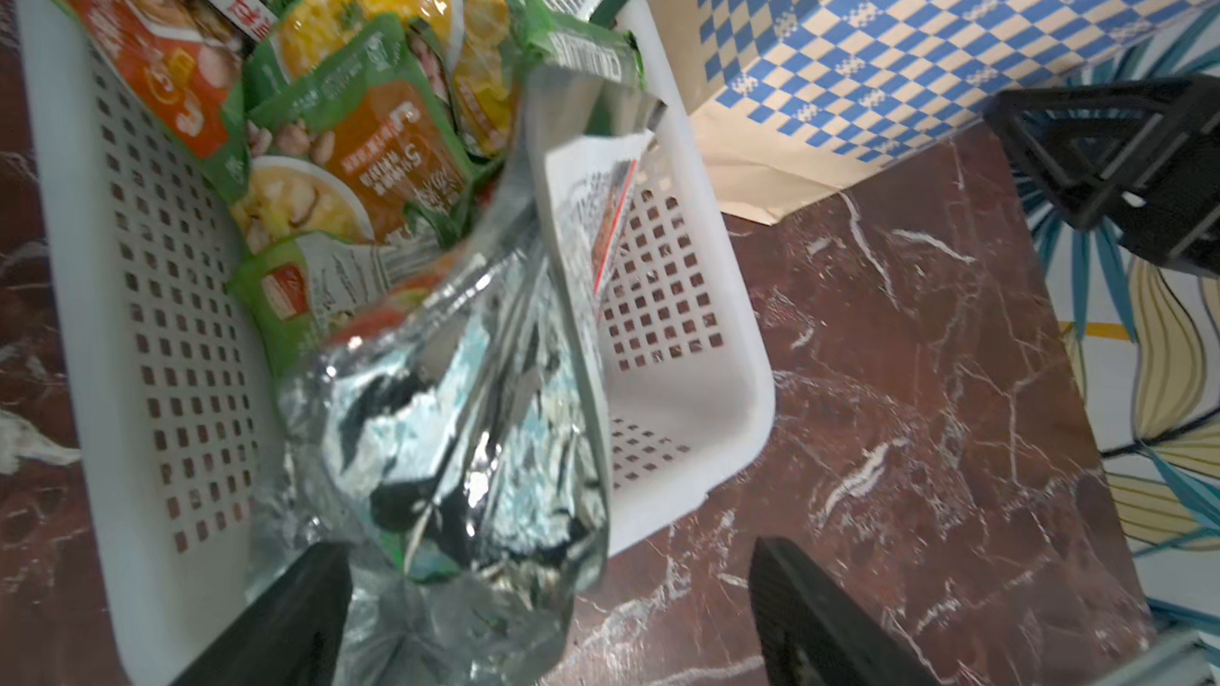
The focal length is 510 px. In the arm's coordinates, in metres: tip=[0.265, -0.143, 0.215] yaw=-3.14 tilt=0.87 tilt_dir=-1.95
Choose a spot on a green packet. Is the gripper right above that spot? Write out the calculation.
Green packet: pixel (361, 169)
Going straight down, the gripper lands at: (548, 558)
Error right in the picture ≈ -0.038 m
Error up in the picture ≈ 0.135 m
Picture right, in the arm's axes = (cos(yaw), sin(yaw)) = (cos(-3.14), sin(-3.14)) = (-1.000, -0.002)
Picture up, in the arm's axes = (-sin(yaw), cos(yaw)) = (0.002, -1.000)
Move = error right * picture right + error up * picture up = -0.038 * (-1.000, -0.002) + 0.135 * (0.002, -1.000) = (0.038, -0.135) m
New position = tip + move = (0.265, -0.143) + (0.038, -0.135) = (0.303, -0.278) m
Length of the move = sqrt(0.038^2 + (-0.135)^2) = 0.140 m
Lined up (within 0.02 m)? 0.140 >= 0.02, so no
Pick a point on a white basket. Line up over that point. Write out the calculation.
White basket: pixel (160, 341)
Going straight down, the gripper lands at: (548, 558)
Error right in the picture ≈ -0.098 m
Error up in the picture ≈ 0.052 m
Picture right, in the arm's axes = (cos(yaw), sin(yaw)) = (cos(-3.14), sin(-3.14)) = (-1.000, -0.002)
Picture up, in the arm's axes = (-sin(yaw), cos(yaw)) = (0.002, -1.000)
Move = error right * picture right + error up * picture up = -0.098 * (-1.000, -0.002) + 0.052 * (0.002, -1.000) = (0.098, -0.052) m
New position = tip + move = (0.265, -0.143) + (0.098, -0.052) = (0.363, -0.195) m
Length of the move = sqrt(0.098^2 + (-0.052)^2) = 0.111 m
Lined up before the move (within 0.02 m)? 0.111 >= 0.02, so no
